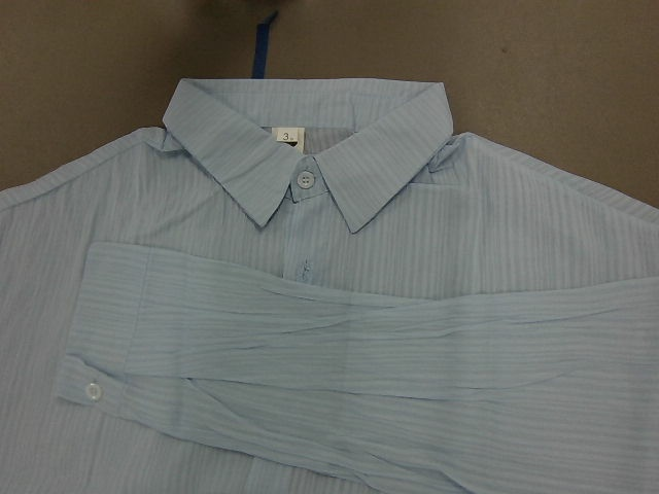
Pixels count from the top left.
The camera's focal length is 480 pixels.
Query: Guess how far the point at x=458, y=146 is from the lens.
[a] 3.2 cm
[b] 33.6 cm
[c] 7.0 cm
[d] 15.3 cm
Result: [b] 33.6 cm
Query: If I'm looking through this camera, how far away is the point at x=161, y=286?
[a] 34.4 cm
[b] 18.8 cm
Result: [a] 34.4 cm
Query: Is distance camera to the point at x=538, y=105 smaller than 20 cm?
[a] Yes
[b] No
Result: [b] No
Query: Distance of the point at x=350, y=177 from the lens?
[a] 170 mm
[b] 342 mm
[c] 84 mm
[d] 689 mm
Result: [b] 342 mm
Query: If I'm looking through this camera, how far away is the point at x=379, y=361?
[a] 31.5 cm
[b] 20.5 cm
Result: [a] 31.5 cm
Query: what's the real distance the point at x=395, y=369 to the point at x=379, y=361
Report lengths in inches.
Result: 0.5 in
